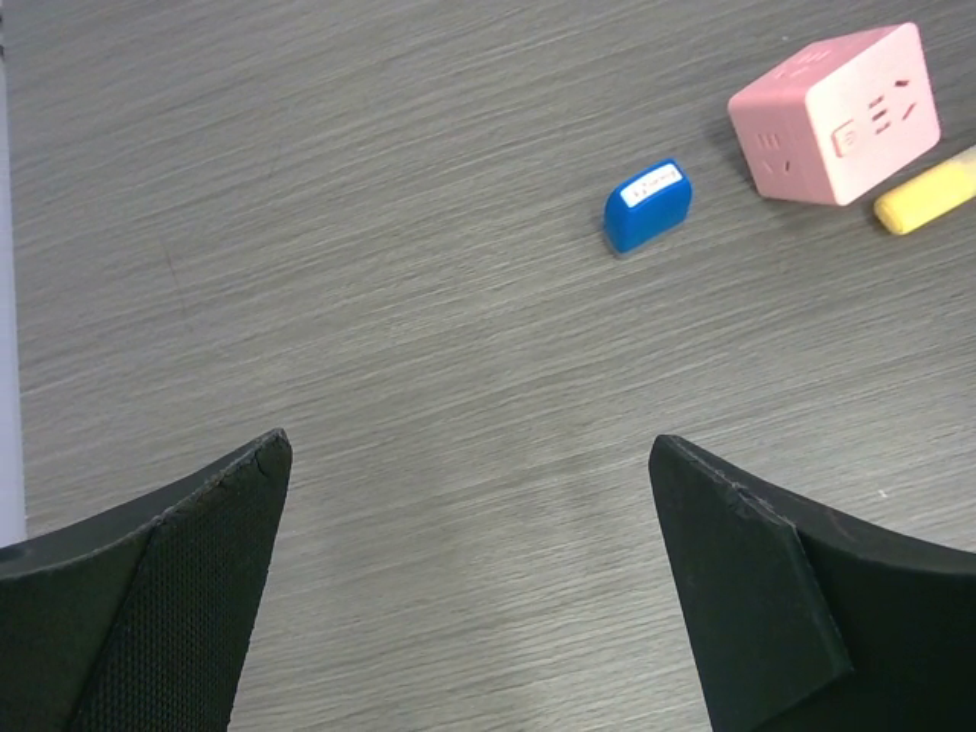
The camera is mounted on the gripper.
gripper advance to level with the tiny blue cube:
6.6 inches.
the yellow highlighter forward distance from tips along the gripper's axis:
7.1 inches.
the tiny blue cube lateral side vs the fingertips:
Right.
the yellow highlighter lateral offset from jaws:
9.3 inches to the right.
